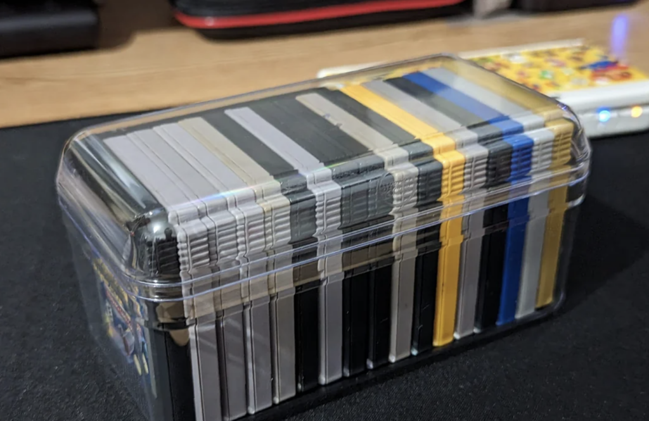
Sanity check: how long is the clear plastic lid really? Measure in inches. Number only. 5.8
I'd like the distance from the camera to the clear plastic lid. Measure in inches. Number only. 11.9
